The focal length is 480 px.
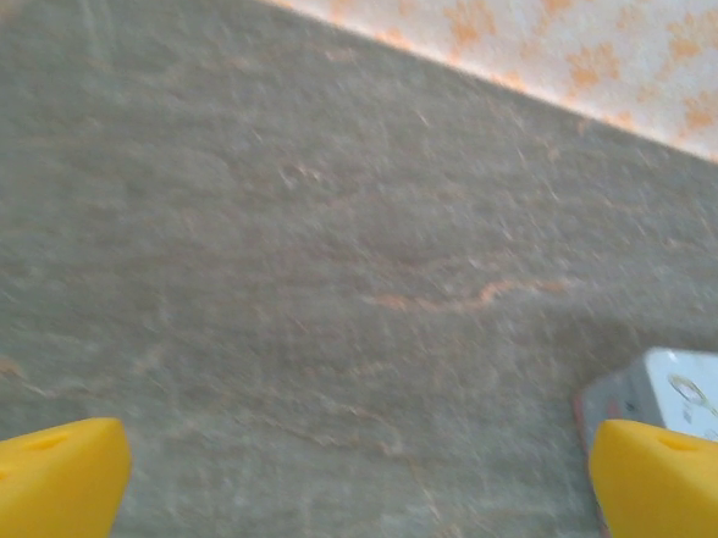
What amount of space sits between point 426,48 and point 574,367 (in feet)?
1.230

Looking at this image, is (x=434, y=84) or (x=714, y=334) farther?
(x=434, y=84)

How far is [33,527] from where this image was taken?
6.9 centimetres

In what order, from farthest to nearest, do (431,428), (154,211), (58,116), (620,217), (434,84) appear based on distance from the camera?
(434,84)
(620,217)
(58,116)
(154,211)
(431,428)

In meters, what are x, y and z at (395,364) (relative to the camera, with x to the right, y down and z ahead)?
(0.024, 0.063, 0.319)

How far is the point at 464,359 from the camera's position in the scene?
0.334 m

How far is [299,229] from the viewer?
1.176ft

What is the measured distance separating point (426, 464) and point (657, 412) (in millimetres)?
131

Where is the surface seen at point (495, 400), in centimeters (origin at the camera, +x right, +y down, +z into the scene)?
(9.1, 8.8, 32.3)

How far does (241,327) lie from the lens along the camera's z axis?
0.307m

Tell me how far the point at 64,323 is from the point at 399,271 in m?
0.223

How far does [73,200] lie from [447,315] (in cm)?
27.4

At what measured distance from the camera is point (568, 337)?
365 millimetres

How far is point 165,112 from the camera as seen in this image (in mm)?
389

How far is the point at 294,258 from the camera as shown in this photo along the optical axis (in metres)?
0.344

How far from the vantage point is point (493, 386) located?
0.328 metres

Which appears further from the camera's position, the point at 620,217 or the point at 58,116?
the point at 620,217

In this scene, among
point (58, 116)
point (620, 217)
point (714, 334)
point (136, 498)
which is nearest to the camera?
point (136, 498)

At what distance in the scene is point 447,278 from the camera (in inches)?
14.44

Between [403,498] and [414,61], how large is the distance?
426 millimetres

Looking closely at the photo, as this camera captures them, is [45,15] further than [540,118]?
No

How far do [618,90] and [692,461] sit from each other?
1.872 ft

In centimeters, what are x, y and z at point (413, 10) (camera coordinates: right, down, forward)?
(5.8, -27.8, 51.2)
